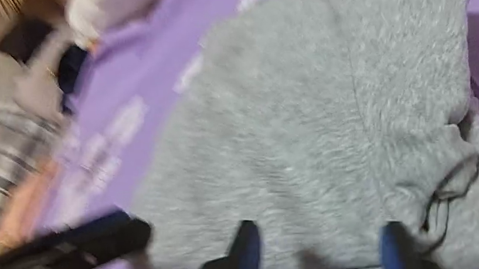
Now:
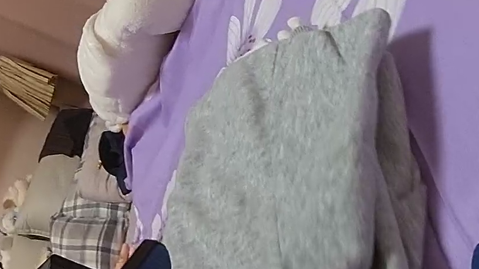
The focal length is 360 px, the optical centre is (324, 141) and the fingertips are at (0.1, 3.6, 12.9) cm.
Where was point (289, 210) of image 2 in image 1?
[372, 83]
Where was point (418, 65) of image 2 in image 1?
[474, 34]
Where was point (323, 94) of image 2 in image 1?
[411, 18]
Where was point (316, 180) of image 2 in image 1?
[411, 61]
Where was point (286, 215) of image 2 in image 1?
[368, 87]
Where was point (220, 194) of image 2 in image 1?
[273, 73]
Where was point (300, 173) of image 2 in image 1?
[385, 61]
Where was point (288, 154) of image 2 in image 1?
[371, 49]
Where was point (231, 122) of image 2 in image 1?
[297, 24]
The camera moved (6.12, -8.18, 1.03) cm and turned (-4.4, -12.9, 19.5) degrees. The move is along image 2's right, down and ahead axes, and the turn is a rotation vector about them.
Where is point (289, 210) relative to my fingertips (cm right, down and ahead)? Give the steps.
In image 1: (372, 83)
Lens distortion: small
Corrected for the turn = (372, 83) rotated by (4.4, 12.9, -19.5) degrees = (429, 23)
Parallax in y = 23 − 210 = -187 px
Pixels from centre = 23 − 141 = -118 px
Depth = (focal length × move down − pixels from centre × move ahead) / parallax = (360 × (-8.18) − (-118) × 1.03) / (-187) = (-2944.8 − (-121.54)) / (-187) = -2823.26 / (-187) = 15.1 cm
Right of the camera = (x − centre x) × depth / focal length = (289 − 324) × 15.1 / 360 = -1.5 cm
Down from the camera = (y − centre y) × depth / focal length = (210 − 141) × 15.1 / 360 = 2.9 cm
From the fingertips = (right, down, depth) − fingertips = (-1.5, 2.9, 15.1) − (0.1, 3.6, 12.9) = (-1.6, -0.7, 2.2) cm
Is that point where the fingertips would close? no
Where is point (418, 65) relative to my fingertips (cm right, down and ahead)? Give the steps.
In image 1: (474, 34)
Lens distortion: too large to triangulate
Estimated depth ≈ 16.4 cm
Right of the camera ≈ 4.4 cm
Down from the camera ≈ -3.6 cm
From the fingertips = (right, down, depth) − fingertips = (4.4, -3.6, 16.4) − (0.1, 3.6, 12.9) = (4.3, -7.2, 3.5) cm
Is that point where the fingertips would close? no
